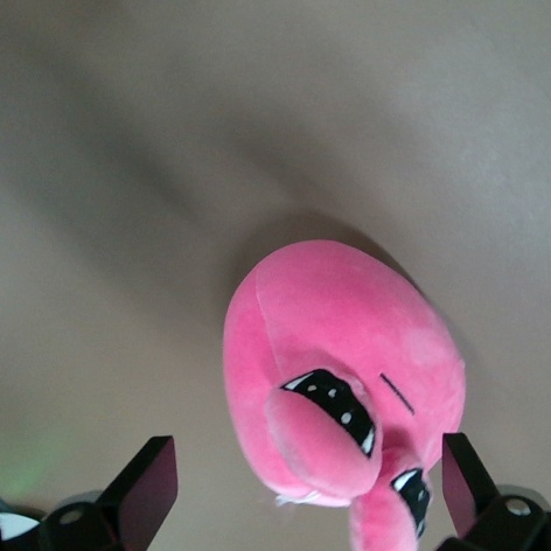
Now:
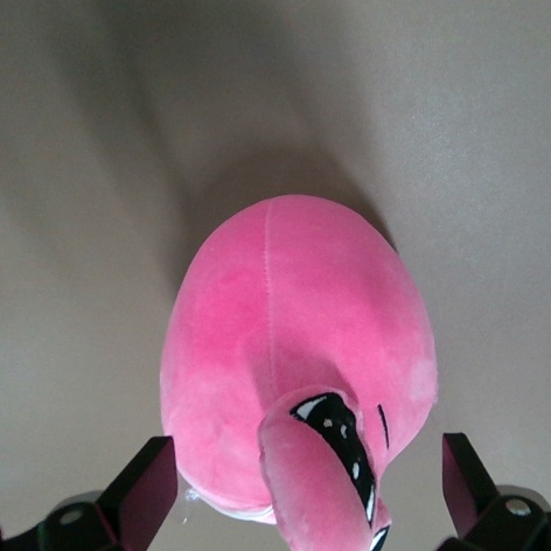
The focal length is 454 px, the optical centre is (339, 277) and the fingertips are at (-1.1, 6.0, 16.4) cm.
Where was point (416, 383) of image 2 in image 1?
[416, 349]
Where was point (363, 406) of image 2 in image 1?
[364, 378]
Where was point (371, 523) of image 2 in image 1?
[370, 455]
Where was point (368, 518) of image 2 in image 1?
[364, 451]
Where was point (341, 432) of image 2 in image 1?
[329, 393]
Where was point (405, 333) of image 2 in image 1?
[383, 310]
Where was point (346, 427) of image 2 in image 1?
[336, 391]
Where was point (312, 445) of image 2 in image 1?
[294, 402]
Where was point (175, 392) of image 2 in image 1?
[237, 418]
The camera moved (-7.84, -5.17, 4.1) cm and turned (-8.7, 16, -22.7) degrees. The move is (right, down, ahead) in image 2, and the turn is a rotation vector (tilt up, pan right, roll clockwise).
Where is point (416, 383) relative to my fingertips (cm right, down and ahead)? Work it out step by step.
In image 1: (416, 349)
Lens distortion: small
Corrected for the turn = (416, 349) rotated by (8.7, -16, 22.7) degrees = (271, 280)
Disparity in x = 271 − 416 = -145 px
Pixels from centre = 271 − 339 = -68 px
Depth = (focal length × move right − pixels from centre × move ahead) ÷ disparity = (454 × (-7.84) − (-68) × 4.1) ÷ (-145) = (-3559.36 − (-278.8)) ÷ (-145) = -3280.56 ÷ (-145) = 22.6 cm
Right of the camera = (x − centre x) × depth ÷ focal length = (416 − 339) × 22.6 ÷ 454 = 3.8 cm
Down from the camera = (y − centre y) × depth ÷ focal length = (383 − 277) × 22.6 ÷ 454 = 5.3 cm
From the fingertips = (right, down, depth) − fingertips = (3.8, 5.3, 22.6) − (-1.1, 6.0, 16.4) = (4.9, -0.7, 6.2) cm
Would the fingertips close on that exact spot? no
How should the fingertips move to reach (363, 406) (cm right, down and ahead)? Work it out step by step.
In image 1: (364, 378)
Lens distortion: small
Corrected for the turn = (364, 378) rotated by (8.7, -16, 22.7) degrees = (211, 288)
Disparity in x = 211 − 363 = -152 px
Pixels from centre = 211 − 339 = -128 px
Depth = (focal length × move right − pixels from centre × move ahead) ÷ disparity = (454 × (-7.84) − (-128) × 4.1) ÷ (-152) = (-3559.36 − (-524.8)) ÷ (-152) = -3034.56 ÷ (-152) = 20.0 cm
Right of the camera = (x − centre x) × depth ÷ focal length = (363 − 339) × 20.0 ÷ 454 = 1.1 cm
Down from the camera = (y − centre y) × depth ÷ focal length = (406 − 277) × 20.0 ÷ 454 = 5.7 cm
From the fingertips = (right, down, depth) − fingertips = (1.1, 5.7, 20.0) − (-1.1, 6.0, 16.4) = (2.2, -0.3, 3.6) cm
Would the fingertips close on that exact spot? no
